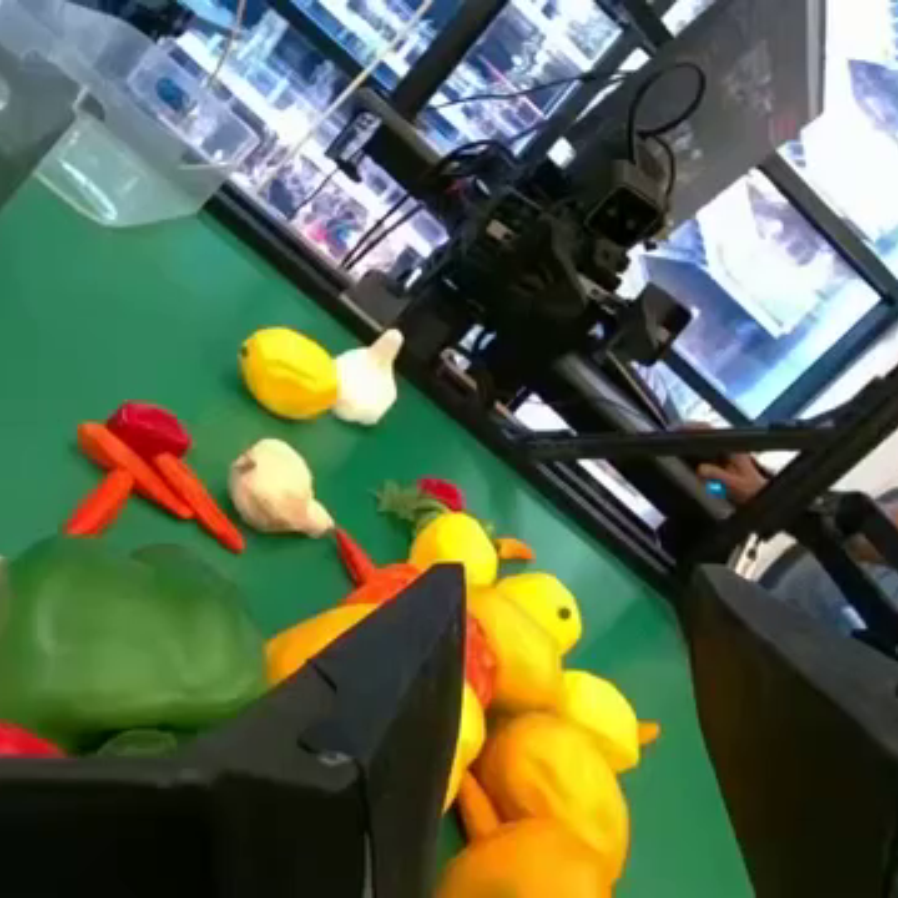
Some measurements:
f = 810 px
The orange seen at (530,861), as compared with the green pepper, is found further to the right in the image.
the depth move for the lemon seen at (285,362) to reach the orange seen at (530,861), relative to the camera, is closer
The orange seen at (530,861) is the target; the vertical direction the green pepper needs to travel in the image is down.
In image terms, the vertical direction the lemon must move to reach the green pepper is down.
Pushing the orange seen at (530,861) to the green pepper moves it, in depth from the camera, closer
